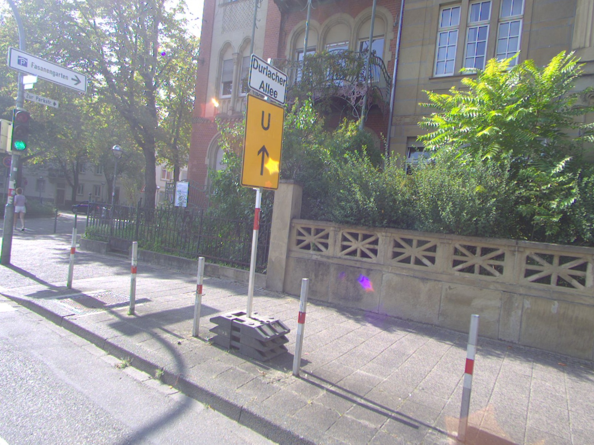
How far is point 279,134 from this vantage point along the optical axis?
409 centimetres

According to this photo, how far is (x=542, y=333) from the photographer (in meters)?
4.77

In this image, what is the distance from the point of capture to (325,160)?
7296 mm

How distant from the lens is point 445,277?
5459mm

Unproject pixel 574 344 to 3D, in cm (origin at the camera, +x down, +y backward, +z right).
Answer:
(150, -457, 354)

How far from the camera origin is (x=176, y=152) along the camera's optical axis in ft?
80.6

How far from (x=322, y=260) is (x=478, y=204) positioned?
2.65 metres

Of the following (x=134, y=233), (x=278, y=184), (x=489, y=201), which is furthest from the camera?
(x=134, y=233)

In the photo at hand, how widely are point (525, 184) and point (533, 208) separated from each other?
1.42 ft

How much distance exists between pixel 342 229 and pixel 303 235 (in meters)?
1.24

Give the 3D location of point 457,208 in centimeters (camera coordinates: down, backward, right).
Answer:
(-20, -559, 246)

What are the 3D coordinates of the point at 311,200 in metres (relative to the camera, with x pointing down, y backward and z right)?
(-0.48, -8.40, 0.33)

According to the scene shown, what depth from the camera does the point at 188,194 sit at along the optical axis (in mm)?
13913

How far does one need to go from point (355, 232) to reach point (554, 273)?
2855mm

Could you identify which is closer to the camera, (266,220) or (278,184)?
(278,184)

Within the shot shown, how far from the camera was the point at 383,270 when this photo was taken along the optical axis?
5946 millimetres

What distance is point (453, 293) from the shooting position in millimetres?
5340

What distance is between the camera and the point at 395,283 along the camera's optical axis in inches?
228

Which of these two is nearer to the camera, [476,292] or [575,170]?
[476,292]

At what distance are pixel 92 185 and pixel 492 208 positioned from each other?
5676 cm

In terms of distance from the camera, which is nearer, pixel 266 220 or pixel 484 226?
pixel 484 226

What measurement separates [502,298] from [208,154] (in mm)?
13383

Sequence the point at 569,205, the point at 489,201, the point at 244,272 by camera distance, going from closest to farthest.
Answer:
the point at 569,205 → the point at 489,201 → the point at 244,272
